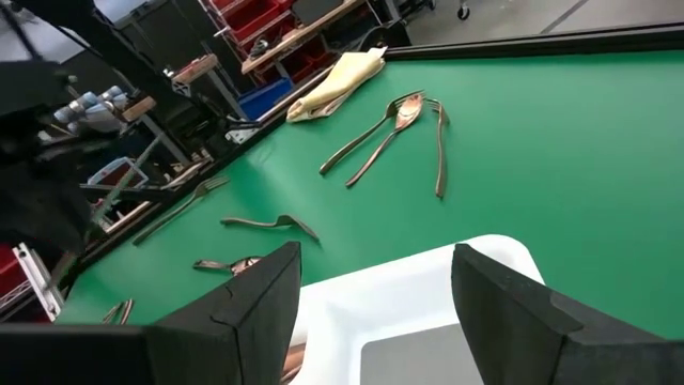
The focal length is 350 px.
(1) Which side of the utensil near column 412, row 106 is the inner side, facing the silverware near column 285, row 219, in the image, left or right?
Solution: Left
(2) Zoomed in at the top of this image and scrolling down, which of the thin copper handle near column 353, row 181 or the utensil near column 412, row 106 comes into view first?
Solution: The utensil
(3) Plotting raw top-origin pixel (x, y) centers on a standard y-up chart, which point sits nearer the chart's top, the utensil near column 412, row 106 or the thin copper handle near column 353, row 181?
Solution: The thin copper handle
